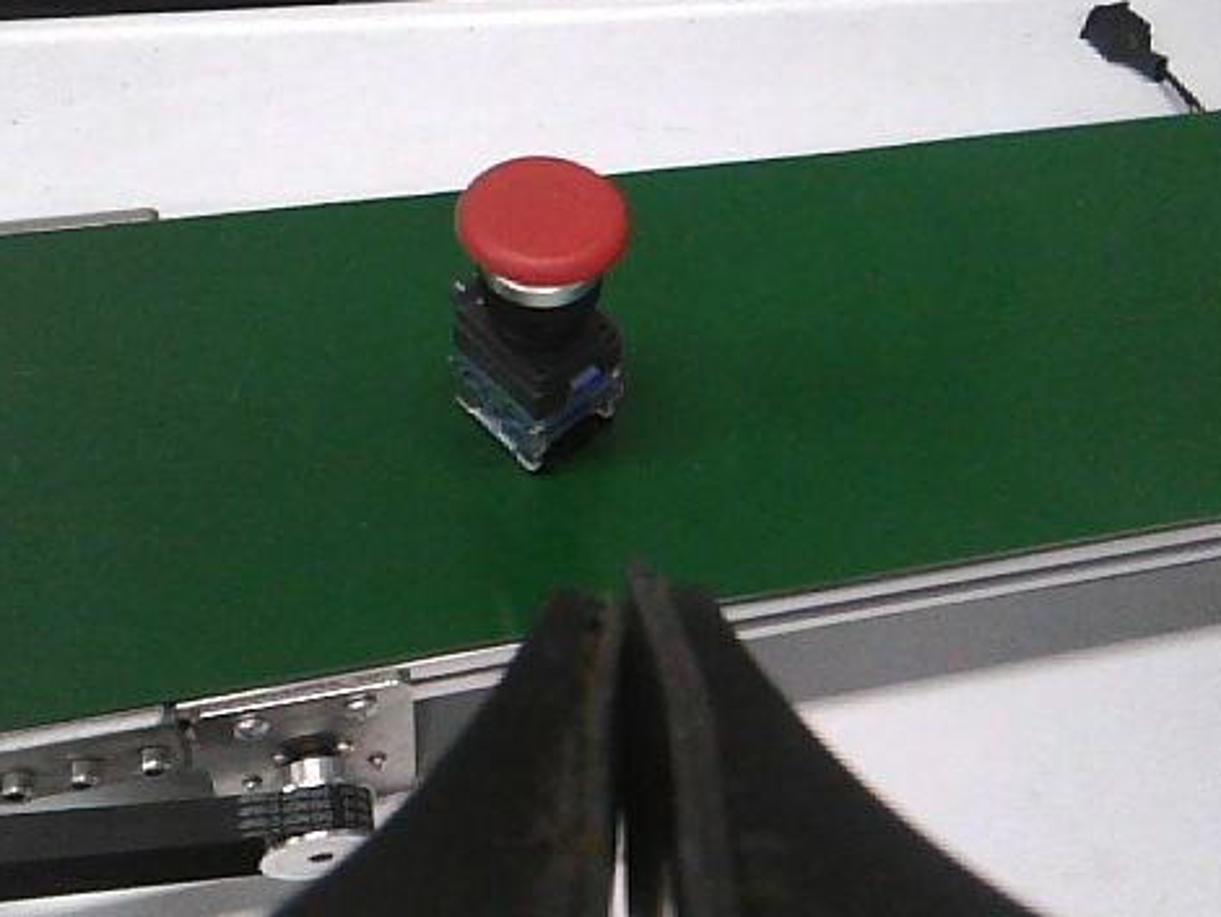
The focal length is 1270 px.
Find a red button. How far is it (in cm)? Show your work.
Pixel: (539, 219)
Opposite edges: (455, 220), (627, 220)
Span in the image = 627 - 455 = 172 px
Real span ~ 3.6 cm
Distance from the camera = focal length * real span / span in the image = 1270 * 3.6 / 172 = 26.6 cm
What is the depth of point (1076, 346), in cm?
36.8
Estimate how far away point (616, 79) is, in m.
0.53
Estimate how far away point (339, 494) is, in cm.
32.0
